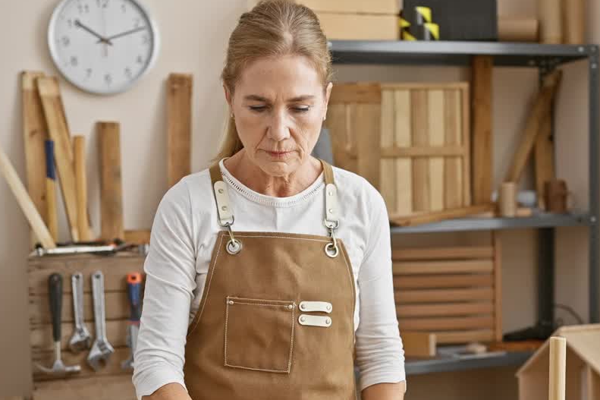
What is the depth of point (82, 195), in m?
3.11
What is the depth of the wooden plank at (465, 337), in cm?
339.5
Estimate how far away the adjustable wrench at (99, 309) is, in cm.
277.0
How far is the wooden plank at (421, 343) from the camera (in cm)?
317.2
